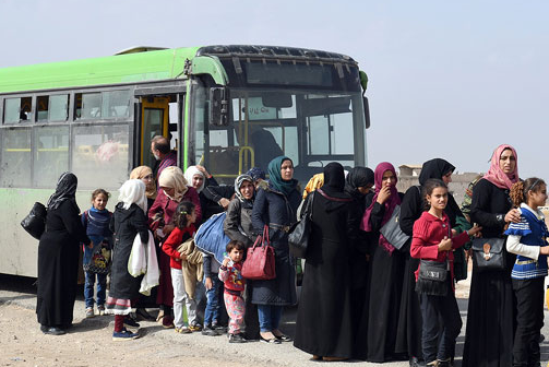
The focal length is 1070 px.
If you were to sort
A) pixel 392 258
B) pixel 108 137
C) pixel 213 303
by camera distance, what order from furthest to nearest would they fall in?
pixel 108 137 > pixel 213 303 > pixel 392 258

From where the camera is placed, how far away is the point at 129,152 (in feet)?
41.0

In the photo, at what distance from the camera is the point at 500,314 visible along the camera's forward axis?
8177mm

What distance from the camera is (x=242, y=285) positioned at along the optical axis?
10261 mm

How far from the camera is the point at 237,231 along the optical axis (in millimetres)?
10234

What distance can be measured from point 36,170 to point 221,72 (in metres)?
3.36

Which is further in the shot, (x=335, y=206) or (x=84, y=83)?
(x=84, y=83)

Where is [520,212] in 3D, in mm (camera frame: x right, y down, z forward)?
(1837, 217, 7956)

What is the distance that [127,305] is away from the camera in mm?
10664

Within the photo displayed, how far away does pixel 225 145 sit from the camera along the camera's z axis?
11.8m

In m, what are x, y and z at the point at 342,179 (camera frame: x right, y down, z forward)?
(0.59, -0.03, 9.30)

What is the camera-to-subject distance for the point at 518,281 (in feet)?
26.5

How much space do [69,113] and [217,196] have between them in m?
3.03

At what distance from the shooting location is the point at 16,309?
1321 centimetres

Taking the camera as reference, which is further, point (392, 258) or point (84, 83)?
point (84, 83)

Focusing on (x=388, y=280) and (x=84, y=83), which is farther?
(x=84, y=83)

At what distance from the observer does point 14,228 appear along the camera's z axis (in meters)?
14.2

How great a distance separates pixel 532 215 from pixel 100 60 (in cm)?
690

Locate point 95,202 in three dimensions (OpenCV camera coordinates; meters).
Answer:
(-1.95, 0.21, 11.67)

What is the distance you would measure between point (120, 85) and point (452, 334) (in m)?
6.06

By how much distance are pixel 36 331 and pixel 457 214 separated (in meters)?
5.07

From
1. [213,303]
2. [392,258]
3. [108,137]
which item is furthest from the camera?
[108,137]

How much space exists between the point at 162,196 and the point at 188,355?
1974mm
